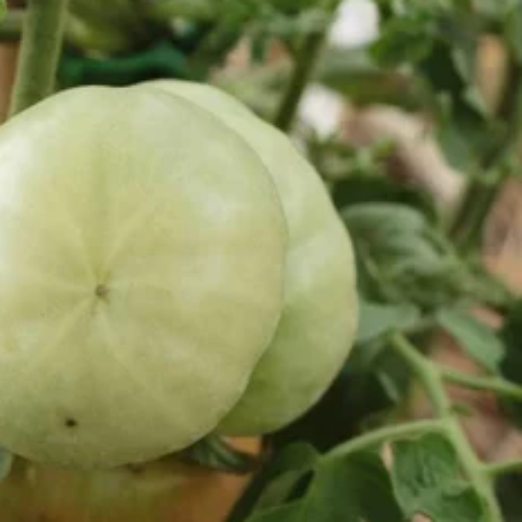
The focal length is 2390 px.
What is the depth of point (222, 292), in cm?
49.1
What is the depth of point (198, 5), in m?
0.699
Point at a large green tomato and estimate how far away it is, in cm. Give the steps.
Location: (106, 278)
Edge pixels: (34, 458), (178, 99)
Size in pixels = √((178 − 34)² + (458 − 99)²) = 387 px
True size ≈ 8.0 cm
Depth = focal length × true size ÷ size in pixels = 2390 × 8.0 ÷ 387 = 49.4 cm
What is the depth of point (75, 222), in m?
0.490
